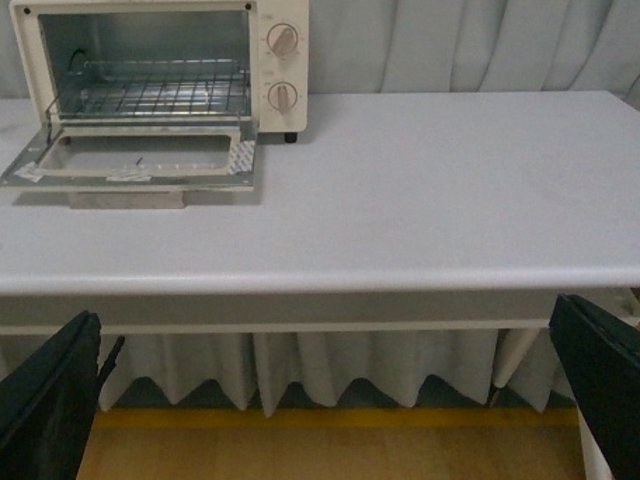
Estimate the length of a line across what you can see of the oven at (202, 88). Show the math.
True size ≈ 35.4 cm
Endpoints: (28, 88), (306, 88)
Apparent size = 306 - 28 = 278 px
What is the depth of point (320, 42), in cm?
77.9
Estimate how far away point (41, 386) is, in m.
0.080
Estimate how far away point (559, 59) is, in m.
0.812
